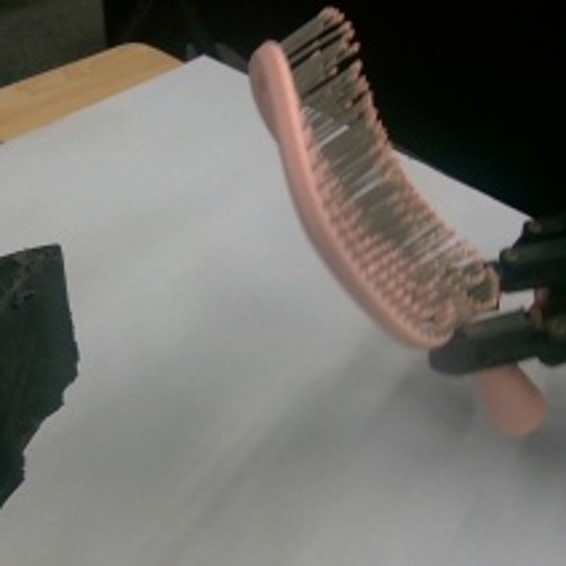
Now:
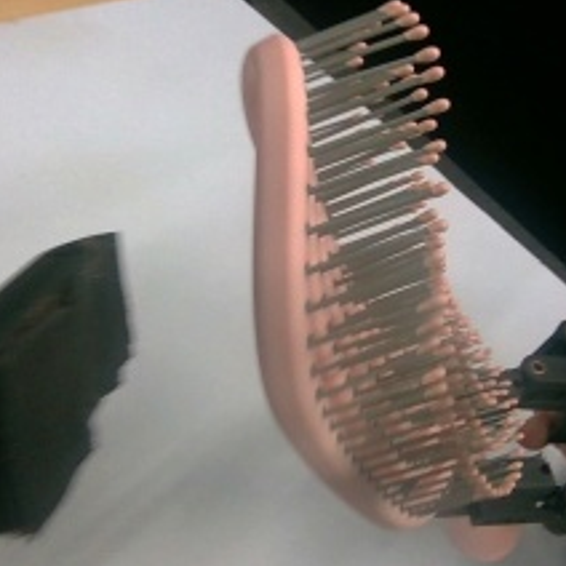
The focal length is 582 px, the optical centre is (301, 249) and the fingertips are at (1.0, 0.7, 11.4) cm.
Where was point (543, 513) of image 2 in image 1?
[534, 347]
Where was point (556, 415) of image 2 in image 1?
[544, 293]
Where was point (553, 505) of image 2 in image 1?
[541, 342]
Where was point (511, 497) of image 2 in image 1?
[506, 339]
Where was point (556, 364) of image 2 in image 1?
[526, 251]
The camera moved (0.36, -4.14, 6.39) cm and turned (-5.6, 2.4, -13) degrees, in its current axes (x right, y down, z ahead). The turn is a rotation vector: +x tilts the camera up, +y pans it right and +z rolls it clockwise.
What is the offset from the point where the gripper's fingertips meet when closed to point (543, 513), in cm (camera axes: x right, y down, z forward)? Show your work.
Same point in image 1: (534, 347)
Lens distortion: small
With the camera's turn undone = (534, 347) rotated by (5.6, -2.4, 13) degrees = (482, 334)
Shift in y = 334 - 513 = -179 px
Pixels from centre = 334 - 249 = 85 px
Depth = (focal length · move down - pixels from centre · move ahead) / shift = (582 · (-4.14) - 85 · 6.39) / (-179) = (-2409.48 - 543.15) / (-179) = -2952.63 / (-179) = 16.5 cm
Right of the camera = (x - centre x) · depth / focal length = (543 - 301) · 16.5 / 582 = 6.9 cm
Down from the camera = (y - centre y) · depth / focal length = (513 - 249) · 16.5 / 582 = 7.5 cm
From the fingertips = (right, down, depth) - fingertips = (6.9, 7.5, 16.5) - (1.0, 0.7, 11.4) = (5.9, 6.8, 5.1) cm
If I closed now, would that point be between the fingertips? no
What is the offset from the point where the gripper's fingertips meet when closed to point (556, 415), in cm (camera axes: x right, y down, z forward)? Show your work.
Same point in image 1: (544, 293)
Lens distortion: small
With the camera's turn undone = (544, 293) rotated by (5.6, -2.4, 13) degrees = (505, 286)
Shift in y = 286 - 415 = -129 px
Pixels from centre = 286 - 249 = 37 px
Depth = (focal length · move down - pixels from centre · move ahead) / shift = (582 · (-4.14) - 37 · 6.39) / (-129) = (-2409.48 - 236.43) / (-129) = -2645.91 / (-129) = 20.5 cm
Right of the camera = (x - centre x) · depth / focal length = (556 - 301) · 20.5 / 582 = 9.0 cm
Down from the camera = (y - centre y) · depth / focal length = (415 - 249) · 20.5 / 582 = 5.8 cm
From the fingertips = (right, down, depth) - fingertips = (9.0, 5.8, 20.5) - (1.0, 0.7, 11.4) = (8.0, 5.1, 9.1) cm
If I closed now, would that point be between the fingertips? no
